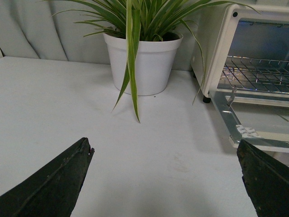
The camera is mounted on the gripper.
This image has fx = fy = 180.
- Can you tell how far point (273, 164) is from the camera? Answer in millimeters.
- 77 mm.
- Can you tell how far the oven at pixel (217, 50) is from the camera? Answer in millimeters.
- 331 mm.
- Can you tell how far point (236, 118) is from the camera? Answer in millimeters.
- 305 mm.
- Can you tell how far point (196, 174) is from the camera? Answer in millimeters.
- 256 mm.
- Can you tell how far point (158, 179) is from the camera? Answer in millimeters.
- 243 mm.
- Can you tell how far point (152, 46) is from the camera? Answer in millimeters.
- 342 mm.
